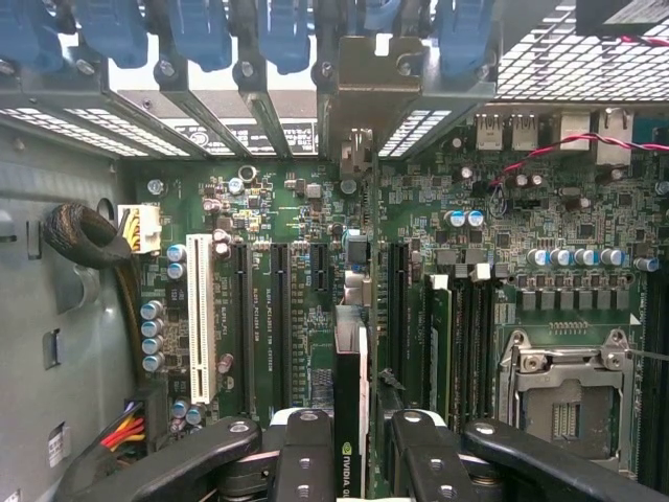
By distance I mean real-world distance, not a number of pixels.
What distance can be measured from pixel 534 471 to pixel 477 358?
142 millimetres

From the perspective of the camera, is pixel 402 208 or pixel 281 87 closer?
pixel 281 87

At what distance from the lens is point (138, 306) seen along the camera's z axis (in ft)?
0.70

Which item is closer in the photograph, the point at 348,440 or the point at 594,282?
the point at 348,440

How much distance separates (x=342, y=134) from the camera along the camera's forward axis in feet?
0.50

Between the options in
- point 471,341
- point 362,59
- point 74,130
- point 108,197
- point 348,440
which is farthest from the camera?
point 471,341

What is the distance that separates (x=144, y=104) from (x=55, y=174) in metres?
0.07

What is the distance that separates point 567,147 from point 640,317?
11.0cm

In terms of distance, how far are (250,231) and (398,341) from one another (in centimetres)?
9.8

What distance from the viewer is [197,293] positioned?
0.678 feet

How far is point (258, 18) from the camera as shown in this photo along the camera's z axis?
3.59 inches

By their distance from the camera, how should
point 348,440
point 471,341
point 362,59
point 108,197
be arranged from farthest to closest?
point 471,341 → point 108,197 → point 348,440 → point 362,59

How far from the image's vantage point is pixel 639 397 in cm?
22.9

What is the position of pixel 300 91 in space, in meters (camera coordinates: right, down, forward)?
(-0.009, -0.044, 0.110)

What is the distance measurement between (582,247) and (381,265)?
111 millimetres

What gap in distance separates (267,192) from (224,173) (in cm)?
2.4

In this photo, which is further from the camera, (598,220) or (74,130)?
(598,220)

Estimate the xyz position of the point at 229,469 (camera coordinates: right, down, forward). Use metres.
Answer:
(-0.023, 0.048, 0.091)

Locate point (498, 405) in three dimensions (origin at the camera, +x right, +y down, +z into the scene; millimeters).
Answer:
(90, 82, 224)

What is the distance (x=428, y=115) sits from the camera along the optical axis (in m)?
0.13

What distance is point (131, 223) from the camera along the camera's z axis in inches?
7.47

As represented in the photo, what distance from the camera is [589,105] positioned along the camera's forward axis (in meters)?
0.18

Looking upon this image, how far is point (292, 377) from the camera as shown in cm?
22.2
